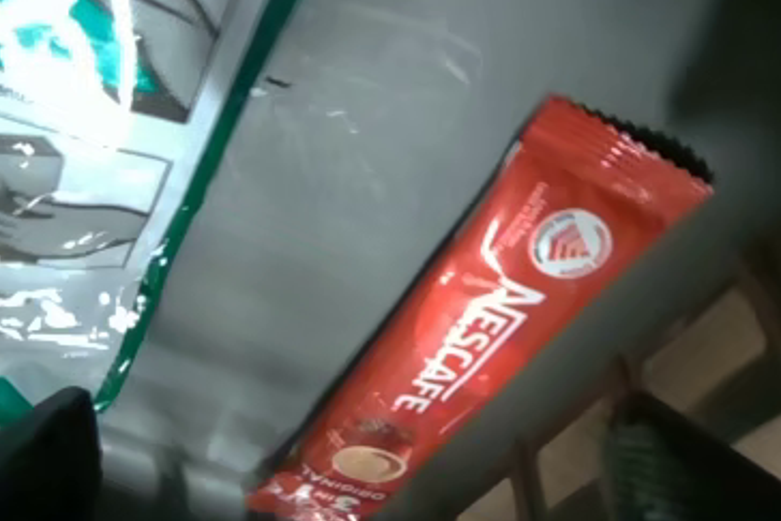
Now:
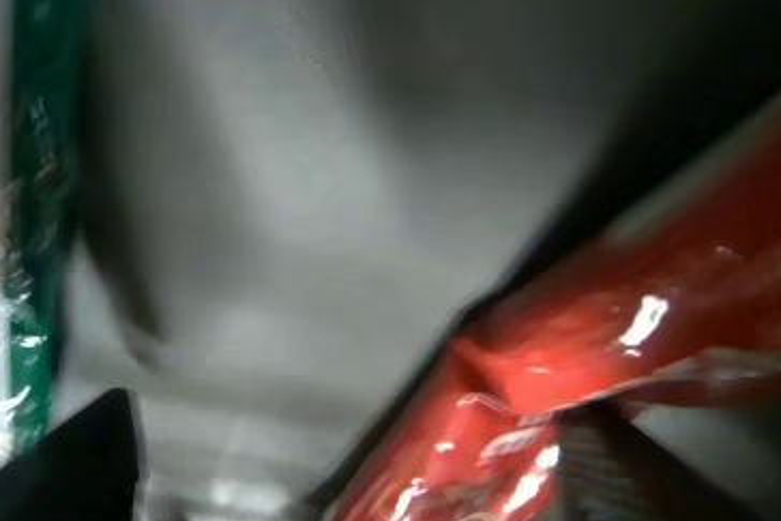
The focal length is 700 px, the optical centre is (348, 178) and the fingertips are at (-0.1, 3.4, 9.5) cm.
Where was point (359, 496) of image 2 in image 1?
[316, 428]
